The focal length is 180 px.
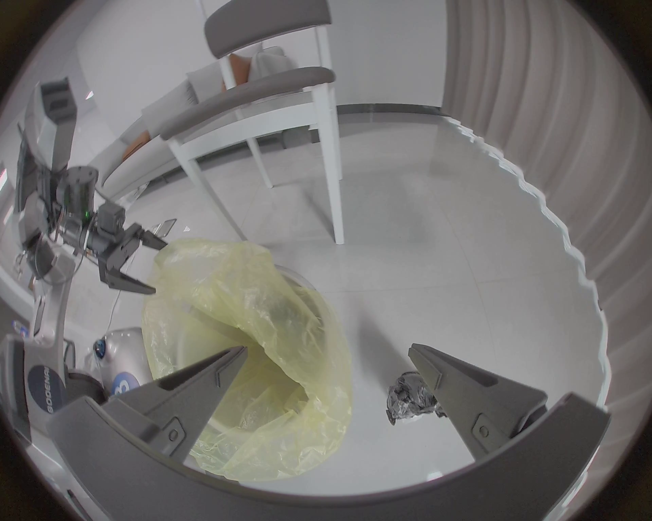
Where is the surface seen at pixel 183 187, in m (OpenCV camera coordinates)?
(-0.981, -0.514, 0.951)

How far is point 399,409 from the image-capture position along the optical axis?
21.4 cm

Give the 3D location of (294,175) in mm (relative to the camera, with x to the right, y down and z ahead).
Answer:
(-153, -422, 796)

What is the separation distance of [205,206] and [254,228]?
401mm

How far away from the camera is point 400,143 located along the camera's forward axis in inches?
36.33

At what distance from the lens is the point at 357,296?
0.44 metres

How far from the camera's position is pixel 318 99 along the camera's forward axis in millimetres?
224

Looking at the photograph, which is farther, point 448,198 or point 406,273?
point 448,198

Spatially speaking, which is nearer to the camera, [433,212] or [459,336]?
[459,336]

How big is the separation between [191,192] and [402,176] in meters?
1.20

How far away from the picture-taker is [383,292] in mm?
436

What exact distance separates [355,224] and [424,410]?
1.710ft

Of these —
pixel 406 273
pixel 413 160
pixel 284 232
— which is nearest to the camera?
pixel 406 273

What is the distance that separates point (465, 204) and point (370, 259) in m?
0.51

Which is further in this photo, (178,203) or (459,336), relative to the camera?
(178,203)

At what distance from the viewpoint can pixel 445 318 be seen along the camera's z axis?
377 millimetres

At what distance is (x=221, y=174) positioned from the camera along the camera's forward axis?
93.7 centimetres

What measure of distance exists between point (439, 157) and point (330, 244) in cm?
89.3

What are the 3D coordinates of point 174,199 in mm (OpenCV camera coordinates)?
(-986, -402, 881)

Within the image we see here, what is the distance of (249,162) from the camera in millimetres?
960

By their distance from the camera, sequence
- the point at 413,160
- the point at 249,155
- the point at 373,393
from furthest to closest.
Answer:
the point at 249,155 > the point at 413,160 > the point at 373,393

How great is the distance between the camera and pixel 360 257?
1.645ft

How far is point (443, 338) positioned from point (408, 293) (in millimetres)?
142
